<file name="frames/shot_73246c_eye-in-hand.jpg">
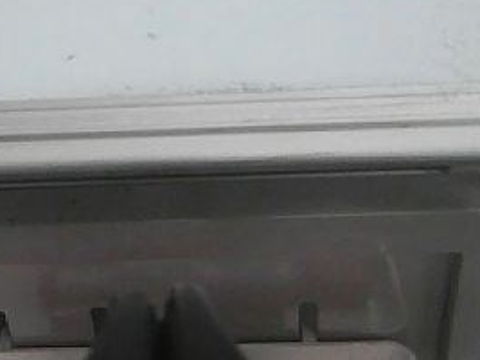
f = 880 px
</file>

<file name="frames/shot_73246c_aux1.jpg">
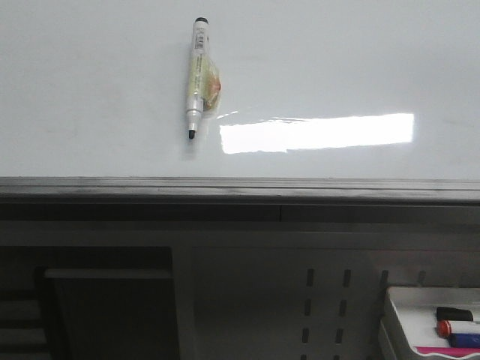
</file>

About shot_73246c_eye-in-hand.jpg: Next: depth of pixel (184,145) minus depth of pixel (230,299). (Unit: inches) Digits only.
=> -4.8
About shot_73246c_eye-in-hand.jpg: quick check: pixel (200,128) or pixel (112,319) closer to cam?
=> pixel (112,319)
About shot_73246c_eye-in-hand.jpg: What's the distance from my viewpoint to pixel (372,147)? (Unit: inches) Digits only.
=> 9.0
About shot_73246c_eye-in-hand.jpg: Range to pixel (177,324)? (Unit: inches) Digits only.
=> 4.0
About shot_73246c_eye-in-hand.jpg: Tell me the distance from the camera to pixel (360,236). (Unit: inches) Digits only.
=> 12.6
